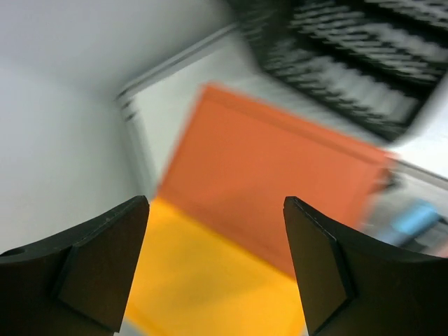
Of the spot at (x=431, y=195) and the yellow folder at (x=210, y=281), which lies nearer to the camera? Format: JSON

{"estimate": "yellow folder at (x=210, y=281)"}

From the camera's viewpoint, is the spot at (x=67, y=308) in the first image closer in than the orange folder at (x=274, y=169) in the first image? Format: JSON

{"estimate": true}

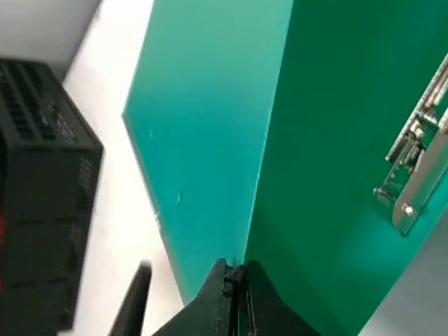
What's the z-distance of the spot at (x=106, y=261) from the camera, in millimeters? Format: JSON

{"estimate_mm": 504}

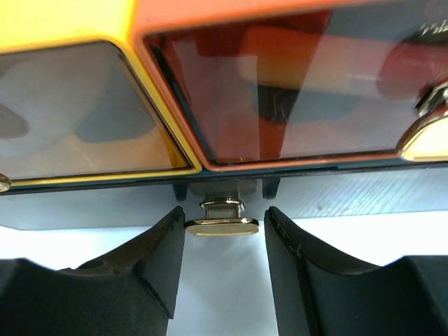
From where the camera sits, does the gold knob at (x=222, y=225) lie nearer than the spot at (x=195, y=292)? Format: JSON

{"estimate": true}

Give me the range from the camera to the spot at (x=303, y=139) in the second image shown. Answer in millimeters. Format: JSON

{"estimate_mm": 136}

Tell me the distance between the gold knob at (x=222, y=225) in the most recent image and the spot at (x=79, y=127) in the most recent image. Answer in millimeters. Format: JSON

{"estimate_mm": 78}

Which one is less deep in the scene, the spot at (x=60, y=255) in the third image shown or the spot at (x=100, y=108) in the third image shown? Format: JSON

{"estimate": "spot at (x=100, y=108) in the third image shown"}

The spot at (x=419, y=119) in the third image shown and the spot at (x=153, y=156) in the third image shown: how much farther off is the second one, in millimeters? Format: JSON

{"estimate_mm": 23}

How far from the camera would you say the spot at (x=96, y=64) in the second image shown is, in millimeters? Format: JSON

{"estimate_mm": 522}

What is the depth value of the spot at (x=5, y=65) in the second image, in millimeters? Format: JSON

{"estimate_mm": 627}

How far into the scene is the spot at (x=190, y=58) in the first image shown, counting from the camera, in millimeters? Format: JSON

{"estimate_mm": 525}

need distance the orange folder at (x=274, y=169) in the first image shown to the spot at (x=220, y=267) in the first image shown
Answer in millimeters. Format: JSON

{"estimate_mm": 130}

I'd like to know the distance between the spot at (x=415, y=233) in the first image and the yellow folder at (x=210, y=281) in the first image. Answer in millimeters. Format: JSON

{"estimate_mm": 239}

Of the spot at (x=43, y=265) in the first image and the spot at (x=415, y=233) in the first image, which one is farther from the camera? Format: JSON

{"estimate": "spot at (x=415, y=233) in the first image"}

